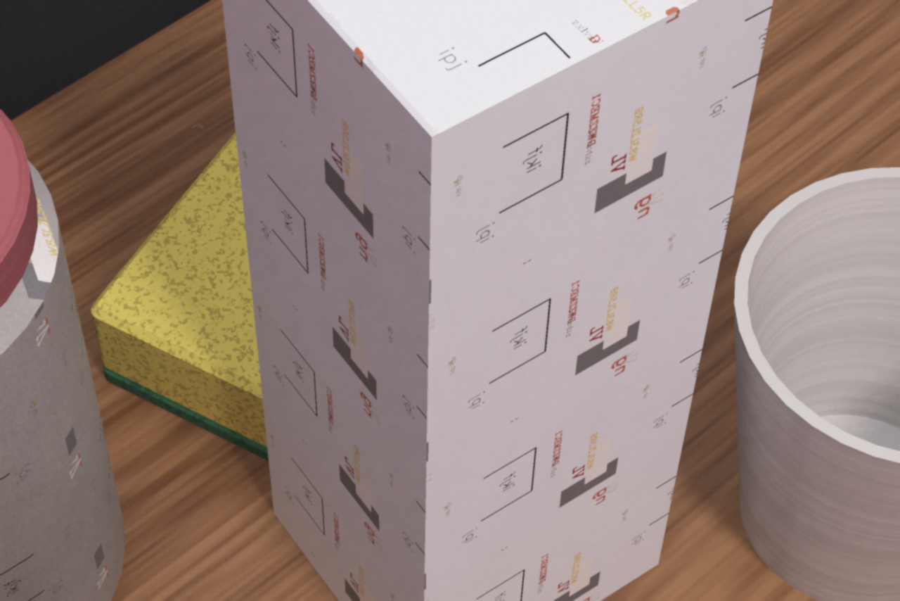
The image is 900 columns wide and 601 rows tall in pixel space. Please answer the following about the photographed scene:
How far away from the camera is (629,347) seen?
16.68 inches

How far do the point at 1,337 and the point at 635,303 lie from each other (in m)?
0.127

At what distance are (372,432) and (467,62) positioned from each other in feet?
0.376

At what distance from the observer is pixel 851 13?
64.4cm

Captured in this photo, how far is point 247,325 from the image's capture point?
527 mm

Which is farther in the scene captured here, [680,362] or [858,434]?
[858,434]

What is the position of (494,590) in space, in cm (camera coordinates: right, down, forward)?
(1.0, 6.7, 47.1)

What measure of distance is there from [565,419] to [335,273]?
0.064 meters

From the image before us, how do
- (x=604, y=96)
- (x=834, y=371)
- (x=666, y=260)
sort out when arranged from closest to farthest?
(x=604, y=96) → (x=666, y=260) → (x=834, y=371)

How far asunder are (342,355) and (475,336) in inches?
1.83

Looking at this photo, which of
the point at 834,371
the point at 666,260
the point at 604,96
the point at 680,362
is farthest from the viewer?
the point at 834,371

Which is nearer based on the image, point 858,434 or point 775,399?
point 775,399

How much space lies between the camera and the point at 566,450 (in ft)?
1.445

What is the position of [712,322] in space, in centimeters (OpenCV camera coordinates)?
(7.4, 0.6, 57.1)

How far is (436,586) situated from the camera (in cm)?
45.0

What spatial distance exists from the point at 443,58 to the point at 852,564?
213 millimetres

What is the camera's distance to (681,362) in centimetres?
44.4

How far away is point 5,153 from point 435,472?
0.352ft

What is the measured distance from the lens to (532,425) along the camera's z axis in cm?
42.2

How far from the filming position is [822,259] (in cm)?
50.2

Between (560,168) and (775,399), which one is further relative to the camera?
(775,399)

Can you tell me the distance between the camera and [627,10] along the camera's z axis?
1.123 ft

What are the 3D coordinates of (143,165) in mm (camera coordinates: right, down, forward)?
(-91, -40, 601)
